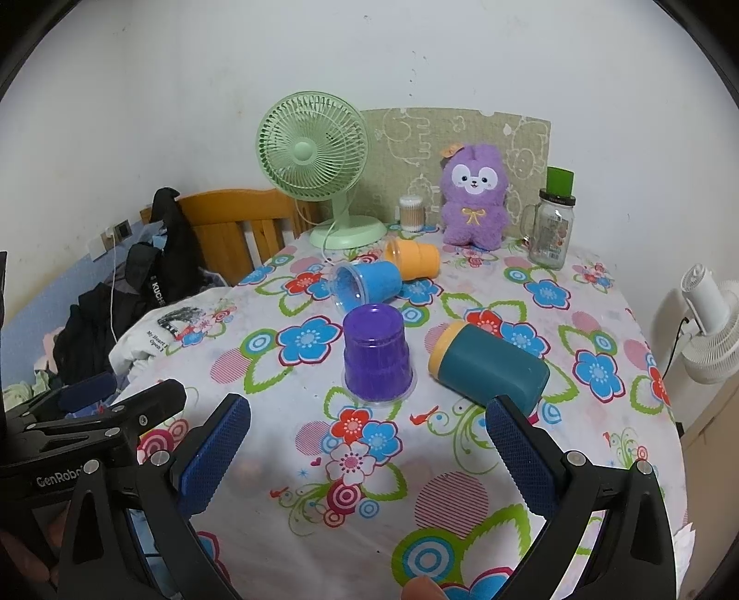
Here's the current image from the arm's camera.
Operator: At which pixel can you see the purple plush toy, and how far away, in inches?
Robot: x=474, y=199, 19 inches
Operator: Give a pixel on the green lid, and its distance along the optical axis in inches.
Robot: x=560, y=182, 14 inches
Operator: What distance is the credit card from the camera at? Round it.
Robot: not in view
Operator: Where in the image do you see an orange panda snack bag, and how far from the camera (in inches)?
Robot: orange panda snack bag not visible
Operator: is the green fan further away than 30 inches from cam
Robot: no
